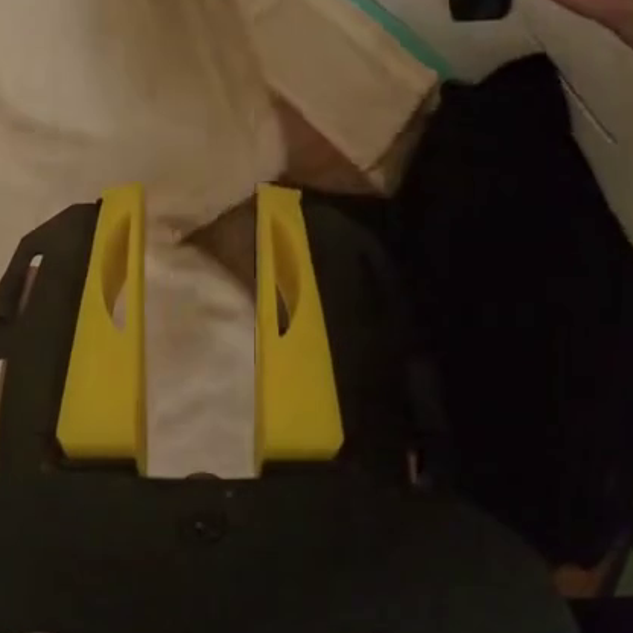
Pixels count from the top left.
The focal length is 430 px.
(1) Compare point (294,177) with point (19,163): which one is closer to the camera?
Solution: Looks like point (19,163).
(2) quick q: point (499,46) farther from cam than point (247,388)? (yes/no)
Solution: yes
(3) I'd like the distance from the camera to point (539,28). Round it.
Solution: Roughly 34 cm from the viewpoint.
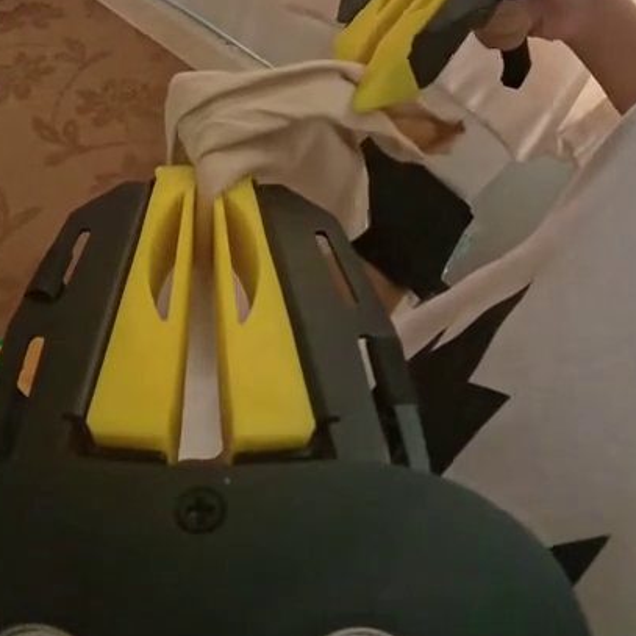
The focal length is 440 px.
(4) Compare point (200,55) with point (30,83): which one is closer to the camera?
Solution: Looks like point (30,83).
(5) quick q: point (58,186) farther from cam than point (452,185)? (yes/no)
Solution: no
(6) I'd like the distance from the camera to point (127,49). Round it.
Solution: Roughly 98 cm from the viewpoint.
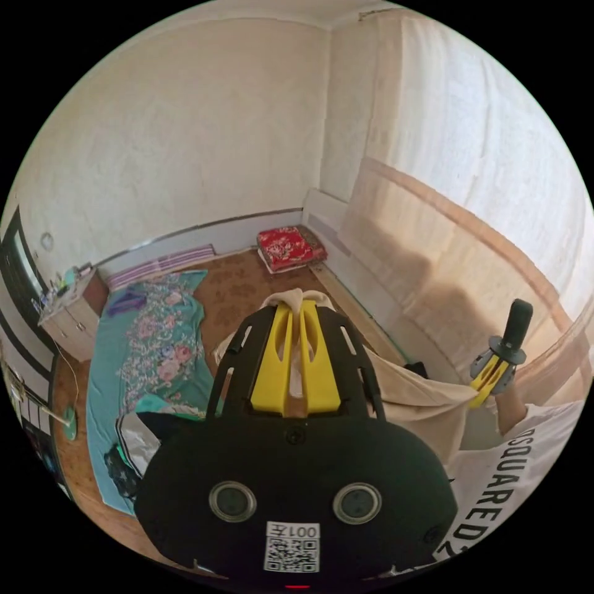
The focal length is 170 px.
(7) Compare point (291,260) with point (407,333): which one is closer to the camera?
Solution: Looks like point (407,333).
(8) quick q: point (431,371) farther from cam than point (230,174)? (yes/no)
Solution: no
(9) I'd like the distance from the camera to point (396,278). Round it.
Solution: Roughly 104 cm from the viewpoint.
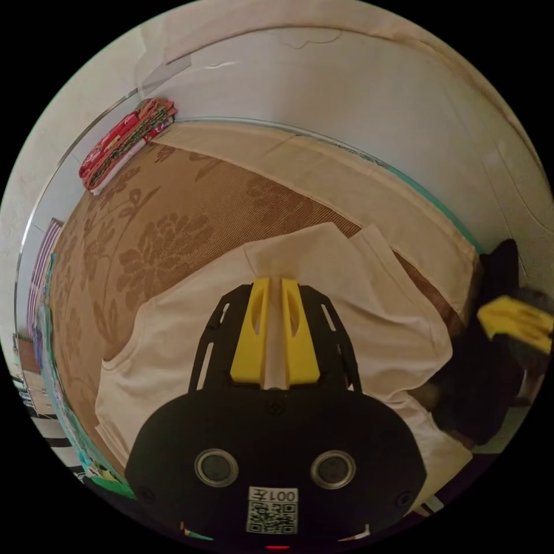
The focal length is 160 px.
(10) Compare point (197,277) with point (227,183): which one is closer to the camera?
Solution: Looks like point (197,277).
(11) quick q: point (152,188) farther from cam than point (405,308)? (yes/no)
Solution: yes
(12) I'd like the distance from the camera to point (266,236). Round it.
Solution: Roughly 23 cm from the viewpoint.
